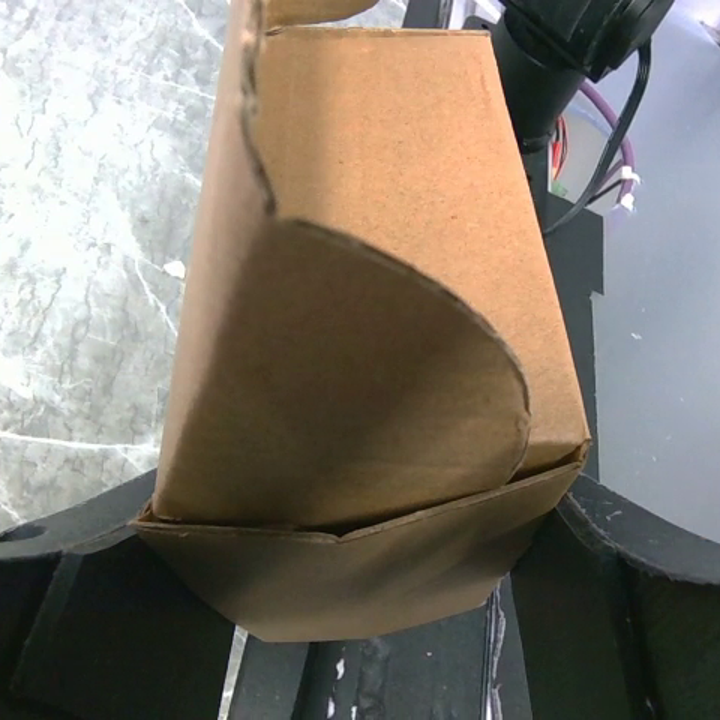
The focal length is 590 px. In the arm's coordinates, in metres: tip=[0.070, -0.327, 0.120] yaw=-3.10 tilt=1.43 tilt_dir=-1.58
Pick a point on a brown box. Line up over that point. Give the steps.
Brown box: pixel (374, 438)
Spot straight below the gripper: (384, 433)
Offset right in the picture ≈ -0.020 m
Offset up in the picture ≈ -0.031 m
Picture right, in the arm's axes = (cos(yaw), sin(yaw)) = (cos(-3.10), sin(-3.10)) = (-0.999, -0.042)
Picture up, in the arm's axes = (-sin(yaw), cos(yaw)) = (0.042, -0.999)
Move = offset right × picture right + offset up × picture up = -0.020 × (-0.999, -0.042) + (-0.031) × (0.042, -0.999) = (0.019, 0.032) m
Goal = tip + move = (0.070, -0.327) + (0.019, 0.032) = (0.089, -0.295) m
Distance to move = √(0.019² + 0.032²) = 0.037 m
Lined up before the move (within 0.02 m)? 0.037 ≥ 0.02, so no
